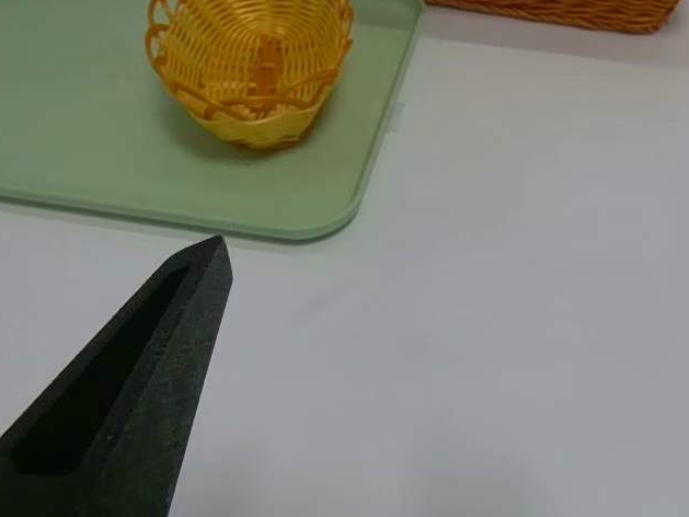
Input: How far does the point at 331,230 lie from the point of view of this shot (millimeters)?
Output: 377 mm
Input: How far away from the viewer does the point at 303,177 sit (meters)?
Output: 0.411 m
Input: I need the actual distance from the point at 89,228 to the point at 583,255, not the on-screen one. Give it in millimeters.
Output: 261 mm
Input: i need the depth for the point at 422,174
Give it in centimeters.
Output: 41.4 cm
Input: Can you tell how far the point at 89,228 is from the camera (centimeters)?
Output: 39.6 cm
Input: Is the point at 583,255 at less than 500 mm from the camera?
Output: yes
